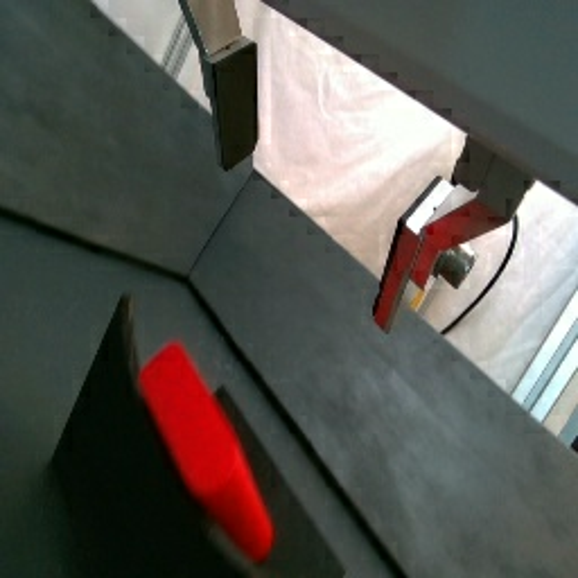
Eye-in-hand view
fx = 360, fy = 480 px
Estimate the camera's range to the spot at (186, 384).
[A] 0.359m [B] 0.223m [C] 0.139m
Answer: [C] 0.139m
I'd like the distance from the camera to the spot at (46, 104).
[A] 0.177m [B] 0.334m
Answer: [B] 0.334m
Depth ordering question: the spot at (238, 382) in front of the spot at (357, 141) relative to the camera?
[A] Yes [B] No
Answer: [A] Yes
When you look at this picture and think about how far things are from the camera, which would you say is nearer, the spot at (314, 513) or the spot at (235, 509)?
[A] the spot at (235, 509) [B] the spot at (314, 513)
Answer: [A] the spot at (235, 509)
